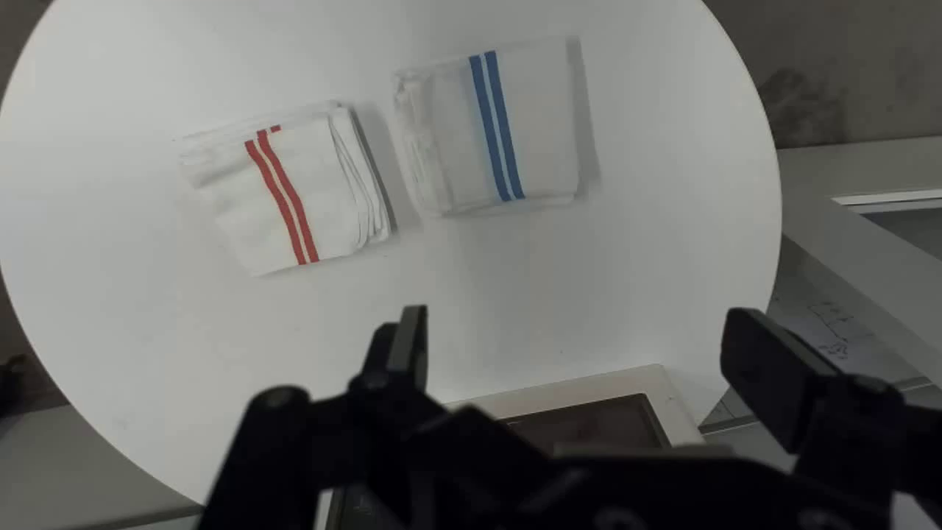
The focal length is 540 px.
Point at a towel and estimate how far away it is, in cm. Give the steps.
Pixel: (280, 174)
Edges: (210, 210), (373, 167)
Span in pixels = √((373 − 210)² + (210 − 167)²) = 169 px
Physical span ≈ 17.8 cm
Distance from the camera = focal length × physical span / span in pixels = 540 × 17.8 / 169 = 56.9 cm
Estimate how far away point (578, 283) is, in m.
0.657
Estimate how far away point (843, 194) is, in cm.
117.5
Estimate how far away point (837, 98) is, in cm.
143.5
